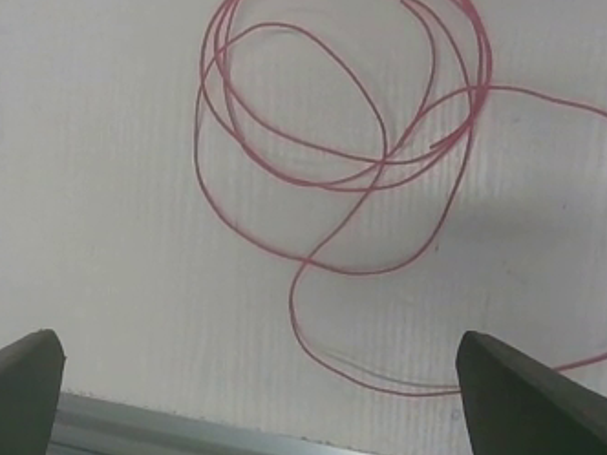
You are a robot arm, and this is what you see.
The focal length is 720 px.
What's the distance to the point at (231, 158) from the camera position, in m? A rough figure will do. 0.30 m.
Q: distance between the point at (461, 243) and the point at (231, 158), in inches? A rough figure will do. 4 in.
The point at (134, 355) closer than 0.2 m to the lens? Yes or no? No.
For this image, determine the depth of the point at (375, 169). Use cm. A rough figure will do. 28 cm.
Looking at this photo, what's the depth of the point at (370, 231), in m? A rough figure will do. 0.28 m.
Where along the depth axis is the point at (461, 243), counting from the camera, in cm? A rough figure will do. 27 cm.
